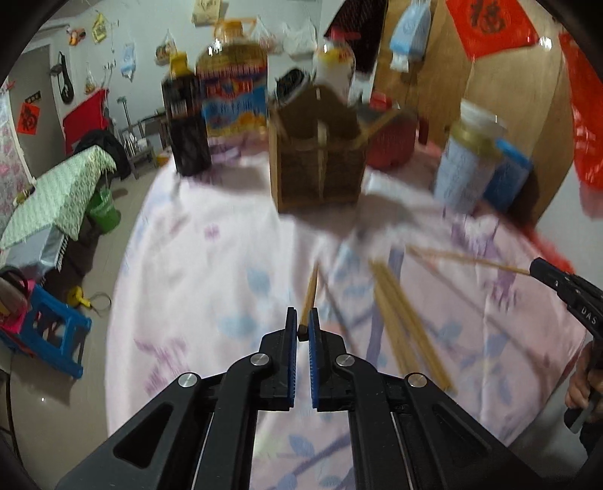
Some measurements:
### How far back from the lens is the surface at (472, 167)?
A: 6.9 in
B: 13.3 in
B

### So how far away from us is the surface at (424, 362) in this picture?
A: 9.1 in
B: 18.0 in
A

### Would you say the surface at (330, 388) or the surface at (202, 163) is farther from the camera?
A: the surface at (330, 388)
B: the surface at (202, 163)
B

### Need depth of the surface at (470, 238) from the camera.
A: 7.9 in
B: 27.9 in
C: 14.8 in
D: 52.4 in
C

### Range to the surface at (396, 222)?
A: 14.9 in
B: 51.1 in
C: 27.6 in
A

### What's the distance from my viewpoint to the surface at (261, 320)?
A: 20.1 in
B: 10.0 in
B

